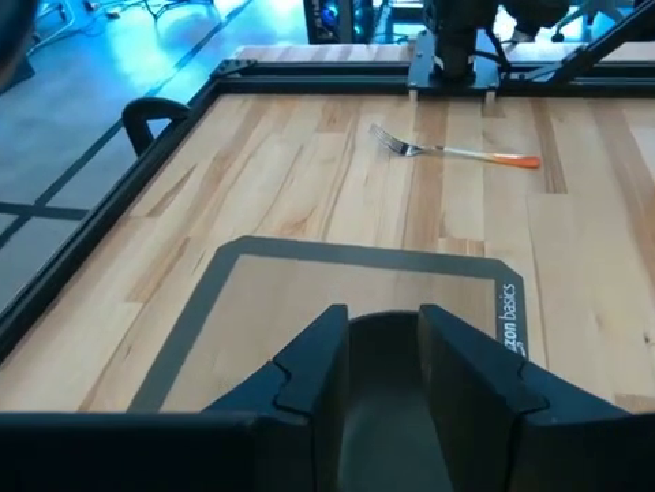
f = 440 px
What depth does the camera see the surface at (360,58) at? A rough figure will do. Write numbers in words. seventy-four centimetres
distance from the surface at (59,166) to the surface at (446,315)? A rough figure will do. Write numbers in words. two hundred sixty-three centimetres
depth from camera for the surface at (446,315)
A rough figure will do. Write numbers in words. ten centimetres
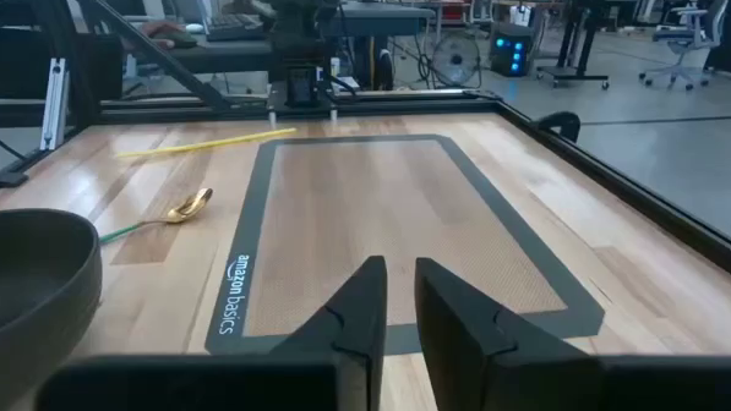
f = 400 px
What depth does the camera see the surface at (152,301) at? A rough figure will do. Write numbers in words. thirty centimetres
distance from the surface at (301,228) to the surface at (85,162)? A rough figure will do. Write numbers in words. thirty-five centimetres
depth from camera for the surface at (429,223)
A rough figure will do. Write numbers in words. forty centimetres
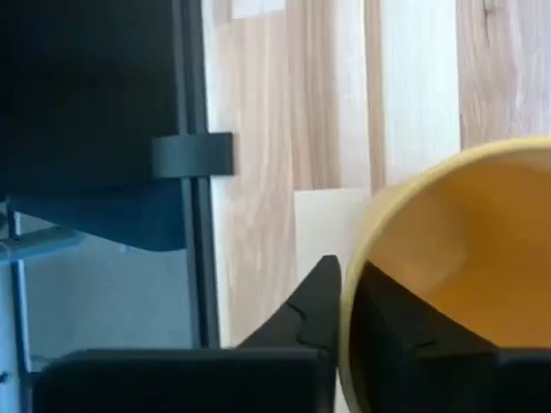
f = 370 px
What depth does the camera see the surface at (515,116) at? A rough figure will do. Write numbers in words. fifteen centimetres
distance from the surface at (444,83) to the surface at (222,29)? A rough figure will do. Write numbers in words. twelve centimetres
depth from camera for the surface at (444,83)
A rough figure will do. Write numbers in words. sixteen centimetres
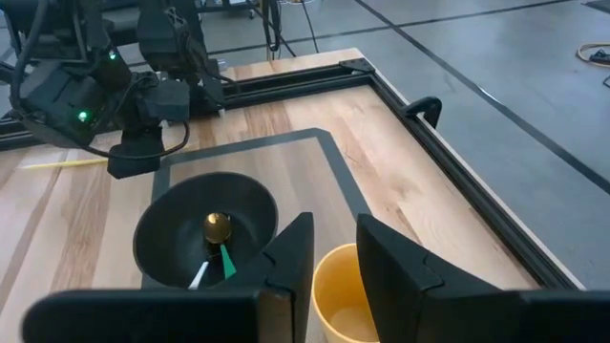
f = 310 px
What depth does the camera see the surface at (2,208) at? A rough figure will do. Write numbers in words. forty-four centimetres
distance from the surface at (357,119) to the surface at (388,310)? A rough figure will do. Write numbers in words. fifty-one centimetres
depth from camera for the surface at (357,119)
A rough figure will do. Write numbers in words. fifty-six centimetres
